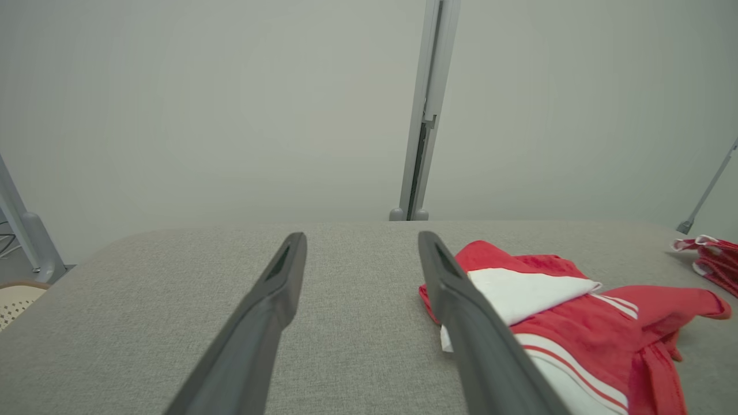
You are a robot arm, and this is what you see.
Euclidean distance pixel (x=666, y=83) to the garment at (x=577, y=328) - 0.95 meters
lens-to-garment at (x=577, y=328) distance - 0.22 meters
pixel (x=583, y=64) depth value - 0.69 meters
pixel (x=666, y=83)/pixel (x=627, y=349) closer to camera - pixel (x=627, y=349)
pixel (x=209, y=302) depth value - 0.29 meters
pixel (x=586, y=130) z distance from camera - 0.78 meters
